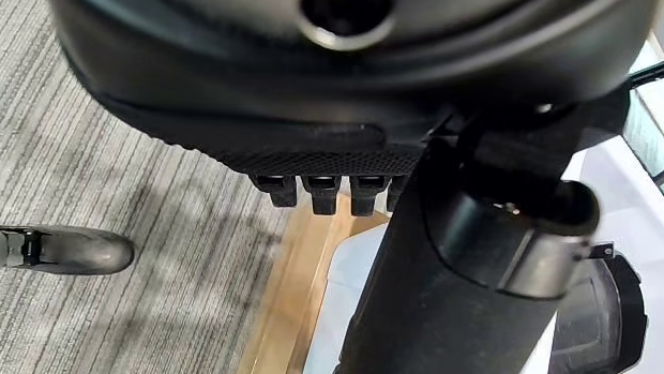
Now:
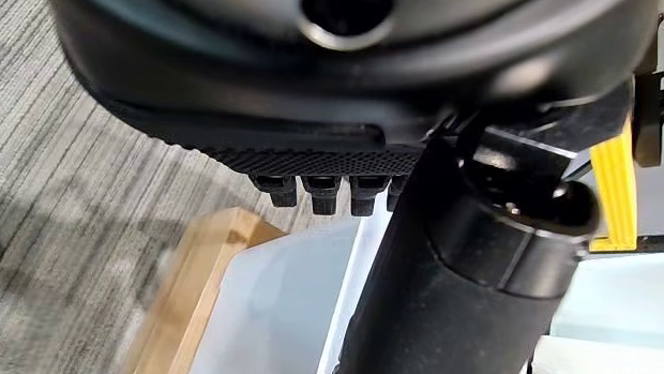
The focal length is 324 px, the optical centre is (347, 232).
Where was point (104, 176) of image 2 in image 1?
[215, 176]
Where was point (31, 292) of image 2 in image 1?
[165, 288]
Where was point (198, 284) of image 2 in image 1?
[305, 276]
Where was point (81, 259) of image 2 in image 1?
[203, 256]
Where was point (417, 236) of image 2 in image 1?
on the gripper
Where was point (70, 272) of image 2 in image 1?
[195, 268]
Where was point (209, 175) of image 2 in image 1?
hidden
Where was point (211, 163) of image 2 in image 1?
hidden
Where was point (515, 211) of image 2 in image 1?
on the gripper
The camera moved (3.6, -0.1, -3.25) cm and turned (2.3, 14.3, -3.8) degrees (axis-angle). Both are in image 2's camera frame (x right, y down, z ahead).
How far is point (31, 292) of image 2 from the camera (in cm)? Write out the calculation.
Same point in image 1: (165, 288)
Lens distortion: small
Corrected for the turn = (165, 288) rotated by (-2.3, -14.3, 3.8) degrees = (31, 297)
Shift in y = 297 − 292 = 5 px, too small to triangulate
Depth ≈ 43.3 cm
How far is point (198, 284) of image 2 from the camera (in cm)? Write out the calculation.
Same point in image 1: (305, 276)
Lens distortion: small
Corrected for the turn = (305, 276) rotated by (-2.3, -14.3, 3.8) degrees = (214, 287)
Shift in x = 214 − 198 = 16 px
Pixels from centre = 214 − 347 = -133 px
Depth = (focal length × move right − pixels from centre × move ahead) / shift = (324 × 3.6 − (-133) × (-3.25)) / 16 = (1166.4 − 432.25) / 16 = 734.15 / 16 = 45.9 cm
